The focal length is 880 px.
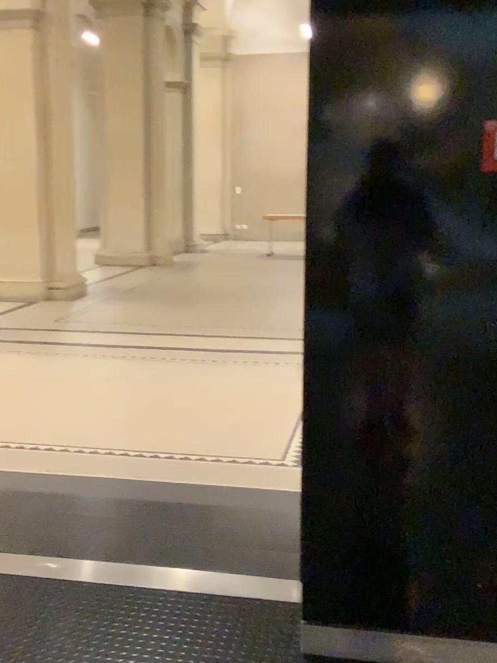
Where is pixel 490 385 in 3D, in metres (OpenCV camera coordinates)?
(0.65, 0.14, 2.42)

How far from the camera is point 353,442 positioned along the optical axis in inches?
98.7

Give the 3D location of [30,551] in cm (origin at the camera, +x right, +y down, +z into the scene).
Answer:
(-80, 81, 321)

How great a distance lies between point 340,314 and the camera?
7.99 ft

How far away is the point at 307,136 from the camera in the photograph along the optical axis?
7.82 ft

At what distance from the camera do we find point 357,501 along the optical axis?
2.54m

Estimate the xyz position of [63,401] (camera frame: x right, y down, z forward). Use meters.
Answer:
(-1.03, 0.39, 4.88)

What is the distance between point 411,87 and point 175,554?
6.03 feet

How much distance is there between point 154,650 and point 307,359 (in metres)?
0.98

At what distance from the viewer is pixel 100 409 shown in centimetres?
482

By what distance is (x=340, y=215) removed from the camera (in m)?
2.39

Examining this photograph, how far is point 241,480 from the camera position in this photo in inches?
161

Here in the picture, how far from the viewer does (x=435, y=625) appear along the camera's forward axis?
2564 millimetres

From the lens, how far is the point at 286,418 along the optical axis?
4.83m
